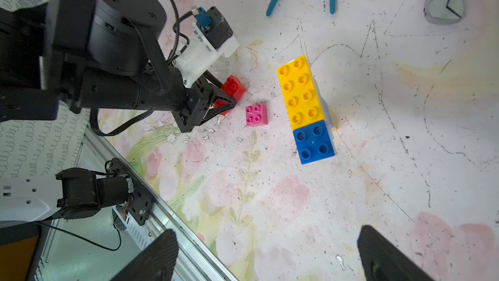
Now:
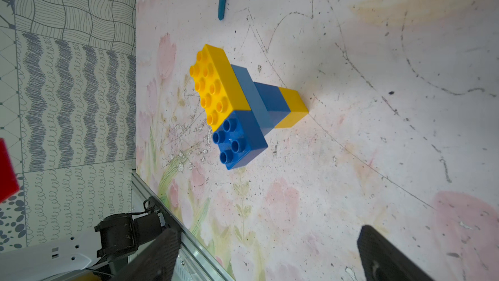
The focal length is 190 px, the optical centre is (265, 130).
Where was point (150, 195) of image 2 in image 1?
[114, 156]
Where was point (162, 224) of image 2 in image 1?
[130, 191]
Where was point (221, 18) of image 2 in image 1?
[268, 15]
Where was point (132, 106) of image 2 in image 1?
hidden
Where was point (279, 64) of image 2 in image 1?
[320, 81]
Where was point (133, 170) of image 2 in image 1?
[91, 123]
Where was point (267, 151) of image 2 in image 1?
[286, 149]
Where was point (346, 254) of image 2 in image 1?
[340, 245]
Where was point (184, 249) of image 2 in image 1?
[152, 220]
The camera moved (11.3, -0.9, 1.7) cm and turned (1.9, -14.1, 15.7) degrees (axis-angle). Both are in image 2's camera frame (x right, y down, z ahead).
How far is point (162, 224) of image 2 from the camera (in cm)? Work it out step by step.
In image 1: (130, 191)
Lens distortion: small, but non-square pixels can throw off triangulation
Estimated depth ≈ 49.9 cm
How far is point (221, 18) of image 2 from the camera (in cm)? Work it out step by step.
In image 1: (268, 15)
Lens distortion: small, but non-square pixels can throw off triangulation
Estimated depth ≈ 32.3 cm
